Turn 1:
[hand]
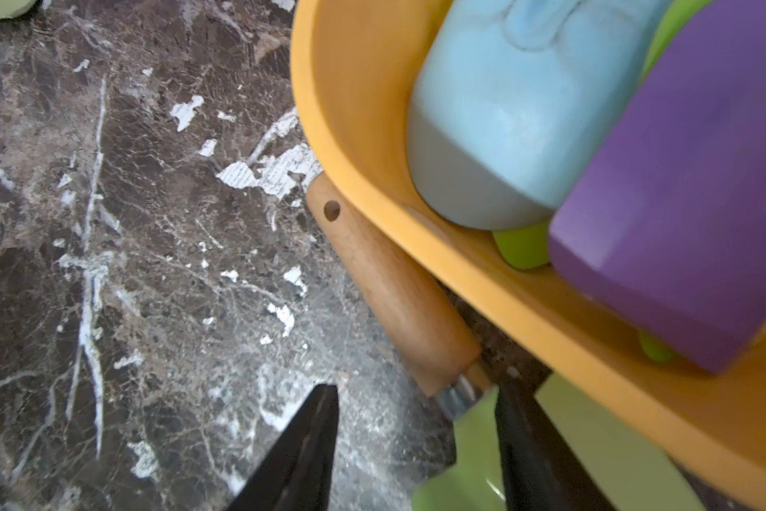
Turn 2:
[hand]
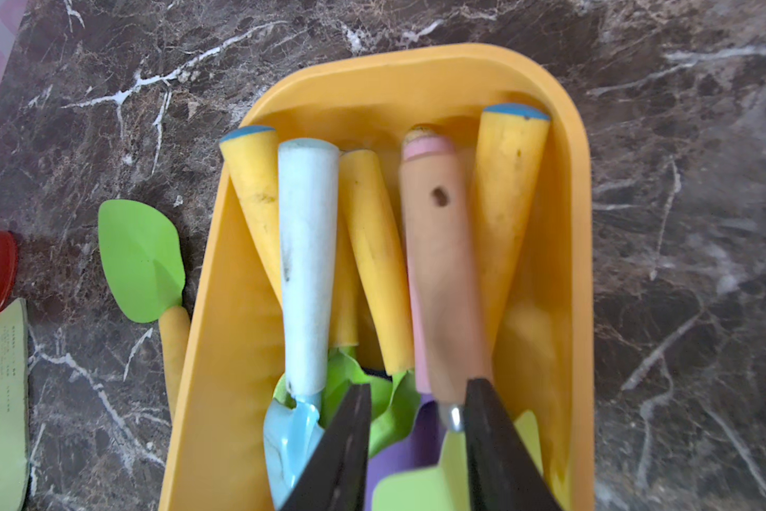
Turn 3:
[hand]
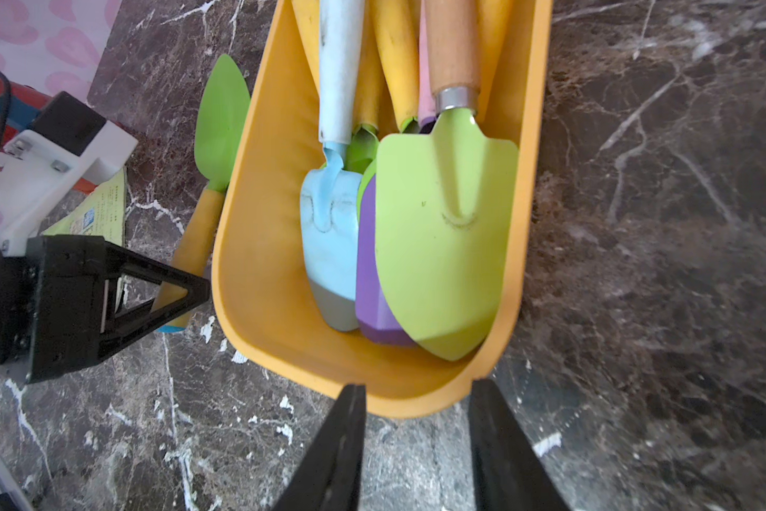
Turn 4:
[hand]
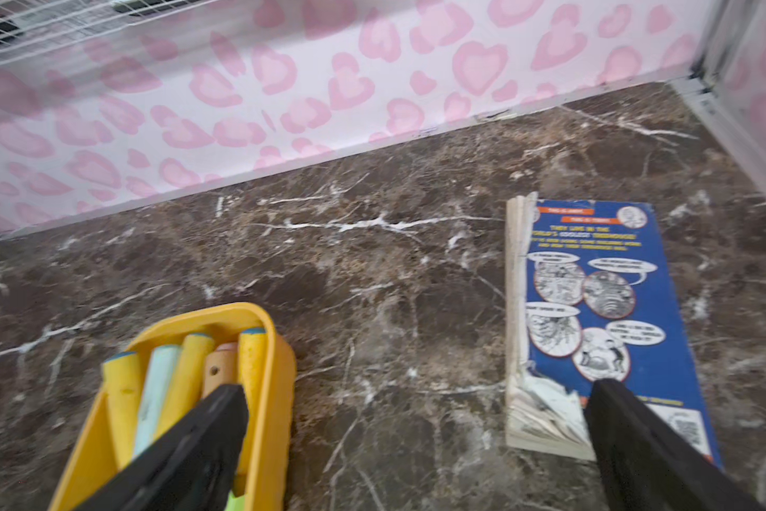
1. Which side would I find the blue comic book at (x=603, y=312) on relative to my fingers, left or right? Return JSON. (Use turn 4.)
{"value": "right"}
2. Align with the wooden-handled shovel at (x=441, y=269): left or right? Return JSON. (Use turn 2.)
{"value": "right"}
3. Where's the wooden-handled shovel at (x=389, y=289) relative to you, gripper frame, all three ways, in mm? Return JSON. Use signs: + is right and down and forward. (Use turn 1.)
{"right_mm": -7, "down_mm": -16, "forward_mm": 25}
